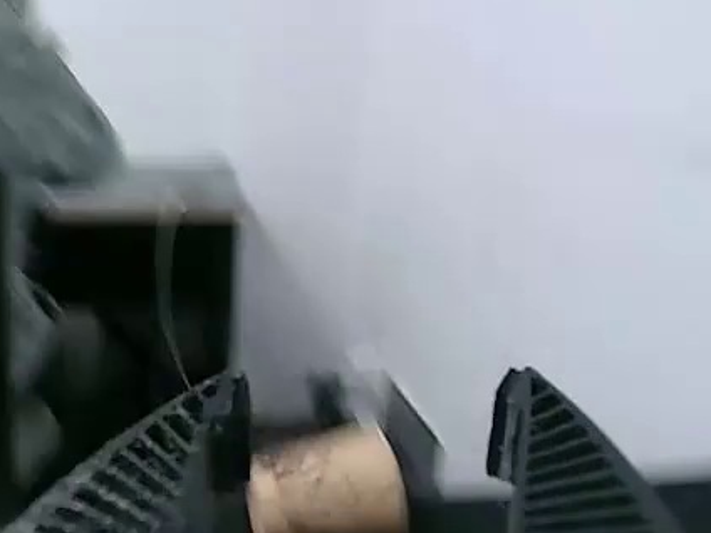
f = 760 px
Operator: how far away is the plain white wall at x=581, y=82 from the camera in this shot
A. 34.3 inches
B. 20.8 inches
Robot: A.
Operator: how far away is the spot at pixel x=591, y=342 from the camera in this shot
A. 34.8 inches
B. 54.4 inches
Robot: A.
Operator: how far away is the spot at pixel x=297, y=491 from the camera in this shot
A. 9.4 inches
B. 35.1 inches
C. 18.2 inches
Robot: C.
